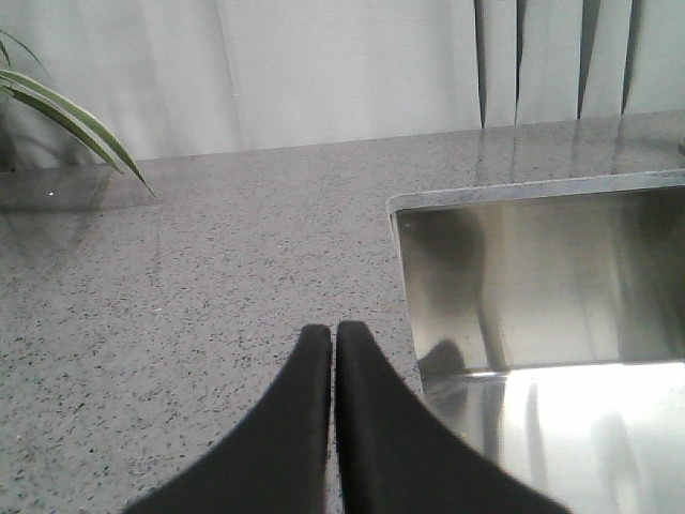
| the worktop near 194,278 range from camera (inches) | 14.2 |
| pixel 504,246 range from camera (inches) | 18.5 |
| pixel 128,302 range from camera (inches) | 13.5 |
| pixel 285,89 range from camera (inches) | 23.1 |
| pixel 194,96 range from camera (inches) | 23.4 |
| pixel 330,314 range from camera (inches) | 12.1 |
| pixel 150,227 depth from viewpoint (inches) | 17.8 |
